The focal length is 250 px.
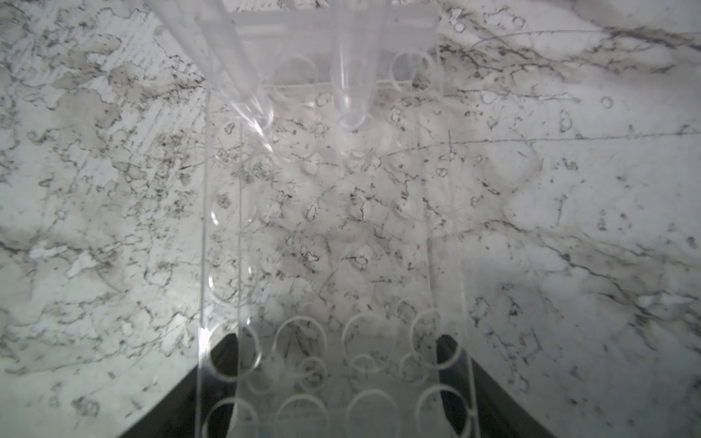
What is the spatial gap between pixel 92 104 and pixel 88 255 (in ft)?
0.211

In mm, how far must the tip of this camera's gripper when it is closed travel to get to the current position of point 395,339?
24

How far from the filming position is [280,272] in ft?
0.337

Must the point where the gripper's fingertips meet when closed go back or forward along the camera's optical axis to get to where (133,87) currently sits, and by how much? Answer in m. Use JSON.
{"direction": "forward", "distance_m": 0.019}

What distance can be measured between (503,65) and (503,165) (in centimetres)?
4.6

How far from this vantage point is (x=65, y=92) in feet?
0.371

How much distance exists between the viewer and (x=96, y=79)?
0.114 m

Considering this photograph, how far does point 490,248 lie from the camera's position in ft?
0.341

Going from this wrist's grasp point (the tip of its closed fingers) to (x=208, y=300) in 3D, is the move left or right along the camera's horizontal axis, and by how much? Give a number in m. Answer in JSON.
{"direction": "left", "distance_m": 0.053}

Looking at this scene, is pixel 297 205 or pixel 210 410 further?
pixel 297 205

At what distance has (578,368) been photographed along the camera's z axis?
98 millimetres

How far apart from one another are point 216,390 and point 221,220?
0.189ft

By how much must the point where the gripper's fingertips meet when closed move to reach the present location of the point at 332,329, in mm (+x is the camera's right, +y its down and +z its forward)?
(-2, -5, 5)

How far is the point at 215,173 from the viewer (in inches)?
4.25

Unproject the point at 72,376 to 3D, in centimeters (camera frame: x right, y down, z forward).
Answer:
(-10.6, 6.2, 9.7)

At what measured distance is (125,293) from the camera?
0.332 feet

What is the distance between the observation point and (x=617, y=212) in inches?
4.18

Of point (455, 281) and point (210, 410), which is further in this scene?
point (455, 281)

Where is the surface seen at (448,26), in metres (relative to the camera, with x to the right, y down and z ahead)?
(0.052, -0.083, 0.118)

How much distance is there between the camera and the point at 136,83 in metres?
0.114

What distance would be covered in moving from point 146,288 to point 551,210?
0.175 meters

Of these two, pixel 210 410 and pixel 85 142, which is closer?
pixel 210 410

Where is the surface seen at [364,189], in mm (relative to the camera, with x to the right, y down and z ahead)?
(11, -8, 107)

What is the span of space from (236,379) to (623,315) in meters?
0.156

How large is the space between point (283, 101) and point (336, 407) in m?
0.122
